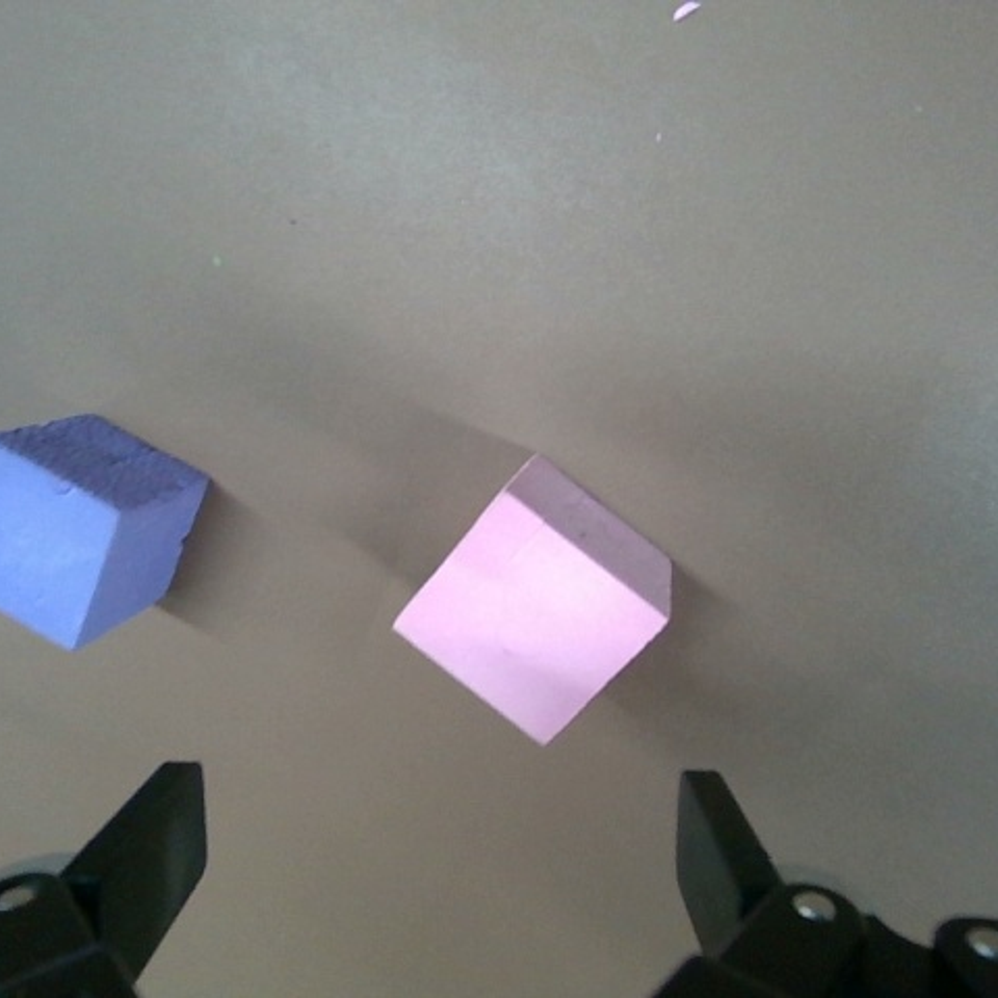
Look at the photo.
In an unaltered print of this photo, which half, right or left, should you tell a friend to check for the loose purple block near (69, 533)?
left
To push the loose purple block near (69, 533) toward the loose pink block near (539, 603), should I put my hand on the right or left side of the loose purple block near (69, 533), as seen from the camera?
left
